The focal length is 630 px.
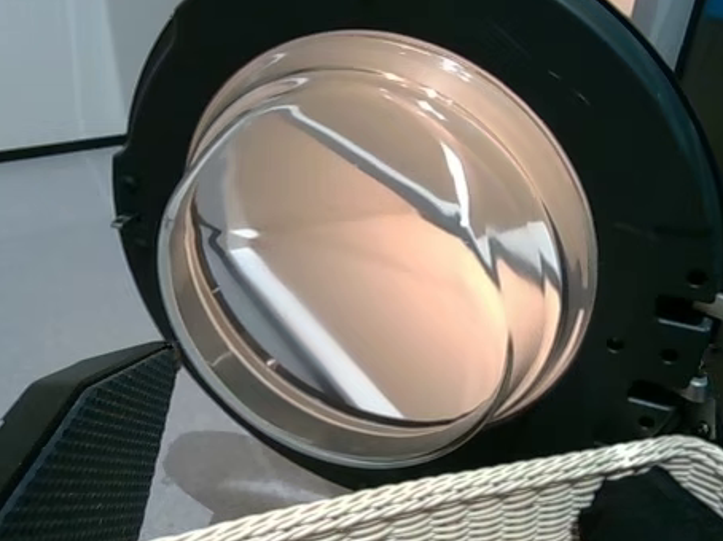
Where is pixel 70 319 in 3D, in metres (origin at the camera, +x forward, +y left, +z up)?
(1.048, 0.488, -0.082)

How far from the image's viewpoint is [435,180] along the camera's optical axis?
335 millimetres

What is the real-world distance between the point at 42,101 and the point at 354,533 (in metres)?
1.504

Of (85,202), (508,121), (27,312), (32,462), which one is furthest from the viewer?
(85,202)

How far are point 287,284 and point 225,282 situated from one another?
0.146 ft

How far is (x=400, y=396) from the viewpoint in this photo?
1.314 ft

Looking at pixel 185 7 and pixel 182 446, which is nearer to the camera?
pixel 185 7

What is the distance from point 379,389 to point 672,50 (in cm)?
26.8

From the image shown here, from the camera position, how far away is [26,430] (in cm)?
7.5

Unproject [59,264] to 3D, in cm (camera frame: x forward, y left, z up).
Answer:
(118.0, 56.8, 1.0)

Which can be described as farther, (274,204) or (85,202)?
(85,202)

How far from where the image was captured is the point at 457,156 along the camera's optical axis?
0.332m

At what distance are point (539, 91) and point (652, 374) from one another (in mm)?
187

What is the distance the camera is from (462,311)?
1.174 ft

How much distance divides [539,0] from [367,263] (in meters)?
0.164

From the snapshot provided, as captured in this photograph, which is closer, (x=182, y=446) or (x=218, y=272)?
(x=218, y=272)

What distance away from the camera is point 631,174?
329mm

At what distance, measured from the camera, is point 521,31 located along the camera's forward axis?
319 millimetres

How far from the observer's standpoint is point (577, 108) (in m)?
0.325

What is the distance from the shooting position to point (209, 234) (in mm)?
398

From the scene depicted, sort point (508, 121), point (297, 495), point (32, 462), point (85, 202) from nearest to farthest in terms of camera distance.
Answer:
1. point (32, 462)
2. point (508, 121)
3. point (297, 495)
4. point (85, 202)

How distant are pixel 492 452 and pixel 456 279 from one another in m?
0.166

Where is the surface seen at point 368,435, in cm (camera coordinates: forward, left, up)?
(41.6, -0.5, -11.2)
